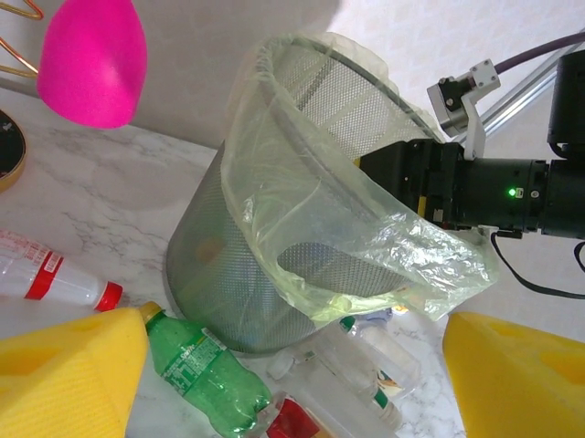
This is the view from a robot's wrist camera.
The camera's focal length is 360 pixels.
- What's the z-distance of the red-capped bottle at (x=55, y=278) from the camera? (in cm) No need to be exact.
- 32 centimetres.
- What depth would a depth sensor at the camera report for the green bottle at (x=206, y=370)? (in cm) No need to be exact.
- 34 centimetres.
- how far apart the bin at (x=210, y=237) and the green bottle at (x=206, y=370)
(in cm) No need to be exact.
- 13 centimetres.
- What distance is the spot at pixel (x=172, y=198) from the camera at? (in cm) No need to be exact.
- 51 centimetres.
